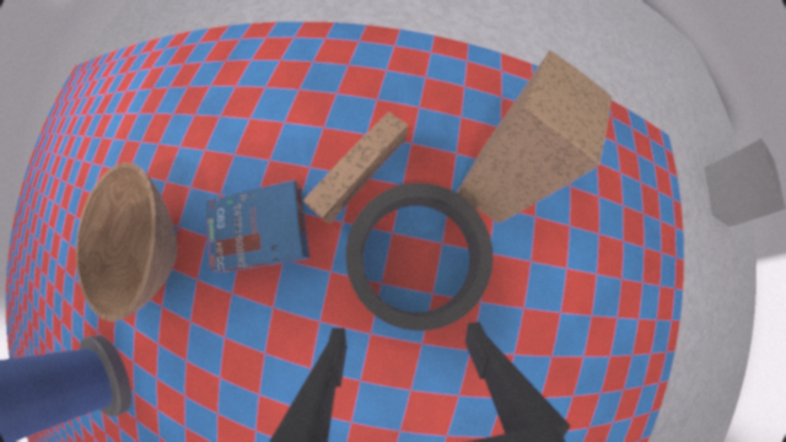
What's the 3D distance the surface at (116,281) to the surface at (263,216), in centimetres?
16 centimetres.
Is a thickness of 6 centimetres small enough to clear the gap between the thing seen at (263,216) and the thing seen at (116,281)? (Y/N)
N.
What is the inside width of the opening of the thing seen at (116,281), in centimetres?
11 centimetres.
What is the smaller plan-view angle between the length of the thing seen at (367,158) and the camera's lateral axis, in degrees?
51 degrees.
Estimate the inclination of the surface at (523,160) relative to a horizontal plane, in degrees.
90 degrees.
